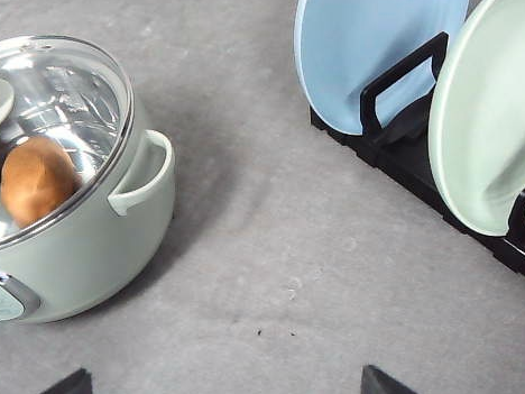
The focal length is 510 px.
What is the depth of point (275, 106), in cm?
57.8
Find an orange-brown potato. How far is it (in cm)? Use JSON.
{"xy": [38, 168], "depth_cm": 45.0}
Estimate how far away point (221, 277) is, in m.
0.473
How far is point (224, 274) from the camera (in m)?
0.474
